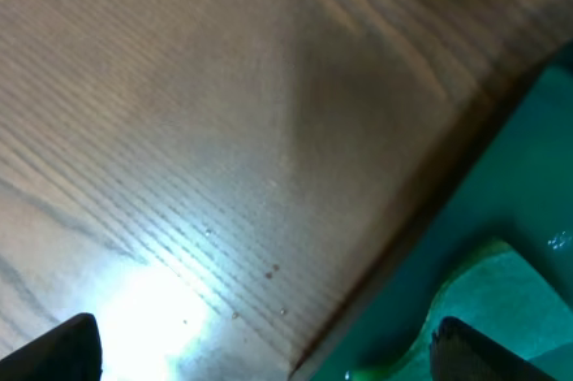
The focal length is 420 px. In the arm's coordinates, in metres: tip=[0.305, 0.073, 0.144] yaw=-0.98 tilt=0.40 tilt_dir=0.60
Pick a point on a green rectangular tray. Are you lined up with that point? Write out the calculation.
Green rectangular tray: pixel (568, 190)
Going straight down, the gripper lands at: (265, 230)
Error right in the picture ≈ 0.174 m
Error up in the picture ≈ 0.026 m
Picture right, in the arm's axes = (cos(yaw), sin(yaw)) = (cos(-0.98), sin(-0.98)) = (0.557, -0.830)
Picture up, in the arm's axes = (-sin(yaw), cos(yaw)) = (0.830, 0.557)
Move = error right * picture right + error up * picture up = 0.174 * (0.557, -0.830) + 0.026 * (0.830, 0.557) = (0.118, -0.130) m
Target = tip + move = (0.305, 0.073) + (0.118, -0.130) = (0.423, -0.057) m
Length of the move = sqrt(0.118^2 + (-0.130)^2) = 0.176 m
Lined up (within 0.02 m)? 0.176 >= 0.02, so no
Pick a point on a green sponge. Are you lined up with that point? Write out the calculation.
Green sponge: pixel (495, 293)
Going straight down, the gripper lands at: (265, 230)
Error right in the picture ≈ 0.121 m
Error up in the picture ≈ -0.027 m
Picture right, in the arm's axes = (cos(yaw), sin(yaw)) = (cos(-0.98), sin(-0.98)) = (0.557, -0.830)
Picture up, in the arm's axes = (-sin(yaw), cos(yaw)) = (0.830, 0.557)
Move = error right * picture right + error up * picture up = 0.121 * (0.557, -0.830) + (-0.027) * (0.830, 0.557) = (0.045, -0.115) m
Target = tip + move = (0.305, 0.073) + (0.045, -0.115) = (0.350, -0.042) m
Length of the move = sqrt(0.045^2 + (-0.115)^2) = 0.123 m
Lined up (within 0.02 m)? 0.123 >= 0.02, so no
